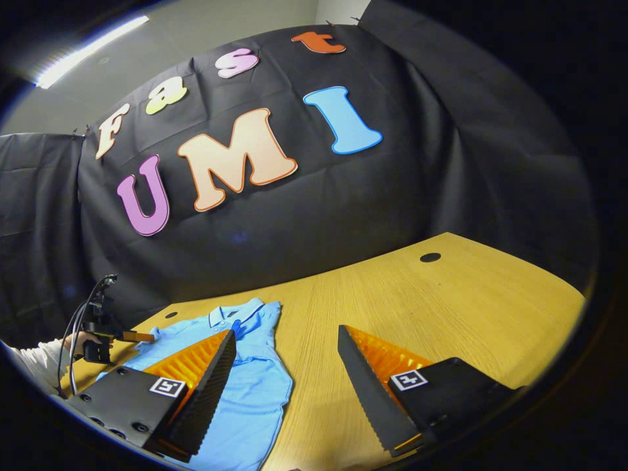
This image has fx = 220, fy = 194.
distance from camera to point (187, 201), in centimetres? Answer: 59.5 cm
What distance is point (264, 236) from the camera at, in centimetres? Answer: 62.7 cm
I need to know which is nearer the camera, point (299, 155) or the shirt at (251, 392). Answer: the shirt at (251, 392)
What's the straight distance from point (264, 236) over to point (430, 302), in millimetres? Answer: 495 mm
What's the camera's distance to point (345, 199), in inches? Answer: 24.0 in
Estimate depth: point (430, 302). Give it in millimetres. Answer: 305 mm
